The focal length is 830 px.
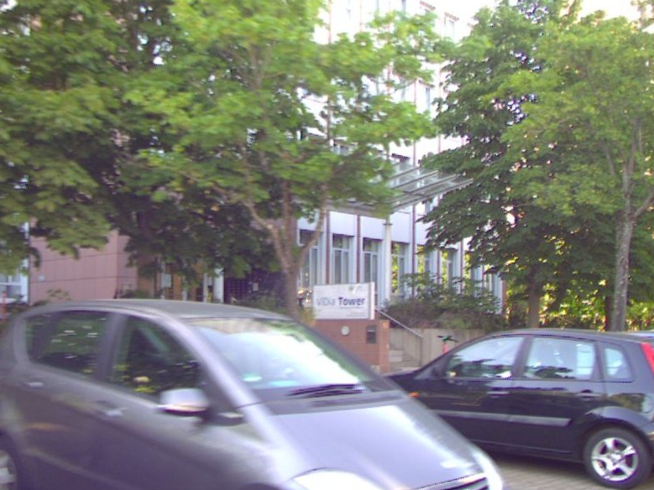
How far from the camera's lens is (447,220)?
27730 mm

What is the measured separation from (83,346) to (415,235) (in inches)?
1247

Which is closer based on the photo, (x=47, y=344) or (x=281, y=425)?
(x=281, y=425)

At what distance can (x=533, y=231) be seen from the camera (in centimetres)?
2661

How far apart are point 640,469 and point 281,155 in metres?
6.46

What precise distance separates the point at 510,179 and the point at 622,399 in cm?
1965

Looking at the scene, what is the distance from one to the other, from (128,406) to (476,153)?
943 inches

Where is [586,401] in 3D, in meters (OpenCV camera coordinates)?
(2.46, 1.47, 8.53)

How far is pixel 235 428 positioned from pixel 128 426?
0.81m

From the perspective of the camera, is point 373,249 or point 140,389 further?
point 373,249

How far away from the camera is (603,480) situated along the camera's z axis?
845 centimetres

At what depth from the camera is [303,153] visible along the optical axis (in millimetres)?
13201

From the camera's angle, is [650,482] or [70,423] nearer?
[70,423]

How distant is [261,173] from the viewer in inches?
605

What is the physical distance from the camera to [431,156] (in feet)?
93.3

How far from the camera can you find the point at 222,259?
60.1ft

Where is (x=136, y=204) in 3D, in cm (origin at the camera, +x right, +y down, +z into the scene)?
(-346, -74, 1491)

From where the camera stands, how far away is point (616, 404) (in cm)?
837

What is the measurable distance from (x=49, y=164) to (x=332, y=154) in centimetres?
409

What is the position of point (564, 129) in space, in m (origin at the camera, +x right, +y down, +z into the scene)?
(6.45, -3.05, 25.31)

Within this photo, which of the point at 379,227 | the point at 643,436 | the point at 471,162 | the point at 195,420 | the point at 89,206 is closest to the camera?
the point at 195,420

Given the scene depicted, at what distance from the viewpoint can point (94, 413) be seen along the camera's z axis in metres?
4.98

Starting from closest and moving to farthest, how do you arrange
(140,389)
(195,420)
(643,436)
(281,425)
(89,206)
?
(281,425) < (195,420) < (140,389) < (643,436) < (89,206)
